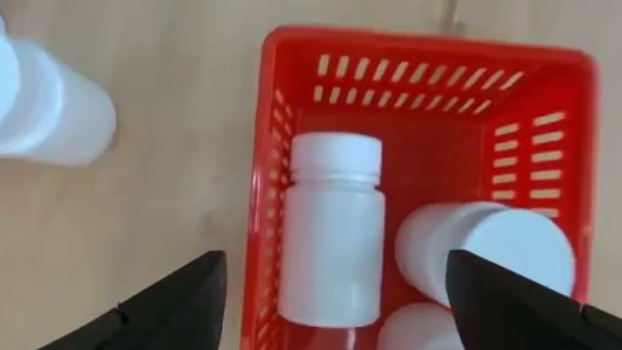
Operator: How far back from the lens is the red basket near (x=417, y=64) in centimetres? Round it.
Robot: roughly 16cm
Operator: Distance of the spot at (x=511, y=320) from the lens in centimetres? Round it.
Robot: roughly 8cm
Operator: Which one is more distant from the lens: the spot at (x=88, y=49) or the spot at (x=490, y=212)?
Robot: the spot at (x=88, y=49)
